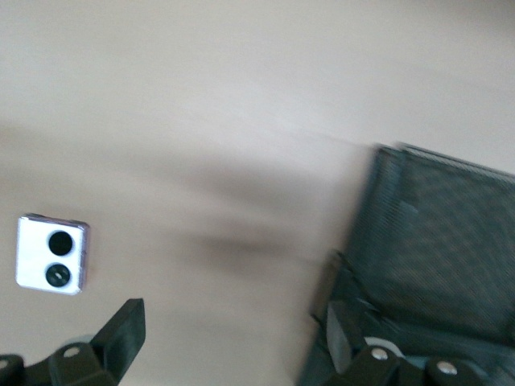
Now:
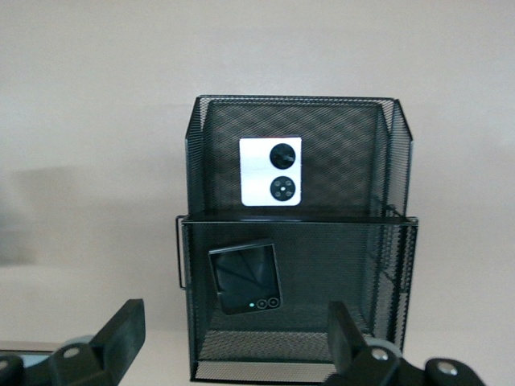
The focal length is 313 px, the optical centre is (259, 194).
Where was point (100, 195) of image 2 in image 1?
[205, 222]
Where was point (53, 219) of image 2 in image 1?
[133, 234]
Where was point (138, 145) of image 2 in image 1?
[273, 174]
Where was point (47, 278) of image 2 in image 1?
[99, 305]
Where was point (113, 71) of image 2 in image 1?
[275, 77]
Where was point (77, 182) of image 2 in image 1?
[181, 198]
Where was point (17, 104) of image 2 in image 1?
[139, 82]
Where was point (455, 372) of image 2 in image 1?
on the gripper
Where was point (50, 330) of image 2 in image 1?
hidden
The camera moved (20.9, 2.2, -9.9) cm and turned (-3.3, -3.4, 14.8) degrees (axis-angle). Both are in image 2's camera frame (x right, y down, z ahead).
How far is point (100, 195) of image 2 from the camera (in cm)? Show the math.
In image 1: (205, 222)
Lens distortion: small
Corrected for the turn = (205, 222) rotated by (3.3, 3.4, -14.8) degrees = (230, 214)
Shift in x = 230 - 100 = 130 px
Pixels from centre = 230 - 259 = -29 px
Depth = (focal length * move right - pixels from centre * move ahead) / shift = (313 * 20.9 - (-29) * (-9.9)) / 130 = (6541.7 - 287.1) / 130 = 6254.6 / 130 = 48.1 cm
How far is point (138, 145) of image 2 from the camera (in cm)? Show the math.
In image 1: (273, 174)
Lens distortion: small
Corrected for the turn = (273, 174) rotated by (3.3, 3.4, -14.8) degrees = (284, 151)
Shift in x = 284 - 138 = 146 px
Pixels from centre = 284 - 259 = 25 px
Depth = (focal length * move right - pixels from centre * move ahead) / shift = (313 * 20.9 - 25 * (-9.9)) / 146 = (6541.7 - (-247.5)) / 146 = 6789.2 / 146 = 46.5 cm
